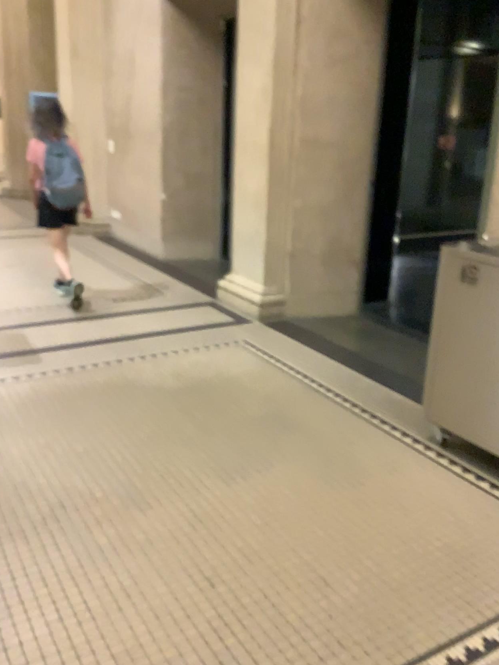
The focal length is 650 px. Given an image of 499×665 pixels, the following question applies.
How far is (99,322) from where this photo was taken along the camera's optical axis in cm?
482

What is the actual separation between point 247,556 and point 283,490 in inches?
18.3

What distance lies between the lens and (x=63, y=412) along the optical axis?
3.46 m

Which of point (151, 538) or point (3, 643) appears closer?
point (3, 643)

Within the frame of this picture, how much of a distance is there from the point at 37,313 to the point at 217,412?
204 cm

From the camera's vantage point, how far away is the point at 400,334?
497 cm

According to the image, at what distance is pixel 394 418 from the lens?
3508 millimetres

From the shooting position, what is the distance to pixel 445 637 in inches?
79.0

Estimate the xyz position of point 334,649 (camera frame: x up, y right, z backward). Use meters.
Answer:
(-0.95, 0.25, -1.96)

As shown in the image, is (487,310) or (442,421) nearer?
(487,310)

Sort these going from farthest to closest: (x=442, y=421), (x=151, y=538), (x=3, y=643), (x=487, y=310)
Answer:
(x=442, y=421), (x=487, y=310), (x=151, y=538), (x=3, y=643)

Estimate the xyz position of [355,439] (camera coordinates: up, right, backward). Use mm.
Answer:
(-537, 532, -3273)

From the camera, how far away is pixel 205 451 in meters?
3.10

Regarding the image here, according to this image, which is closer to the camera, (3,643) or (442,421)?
(3,643)

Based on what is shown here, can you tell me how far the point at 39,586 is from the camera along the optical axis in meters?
2.19

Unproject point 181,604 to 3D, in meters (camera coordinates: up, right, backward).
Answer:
(-0.88, -0.22, -2.14)

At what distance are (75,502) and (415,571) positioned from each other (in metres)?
1.34

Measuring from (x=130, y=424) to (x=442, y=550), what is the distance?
65.0 inches

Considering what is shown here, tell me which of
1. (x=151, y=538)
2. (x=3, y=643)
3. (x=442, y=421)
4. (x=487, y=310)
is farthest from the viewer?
(x=442, y=421)

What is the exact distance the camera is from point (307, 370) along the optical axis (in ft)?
13.6

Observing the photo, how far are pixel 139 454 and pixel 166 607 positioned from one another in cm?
102

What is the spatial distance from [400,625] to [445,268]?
1.60 m

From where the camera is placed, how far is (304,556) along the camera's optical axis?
238cm
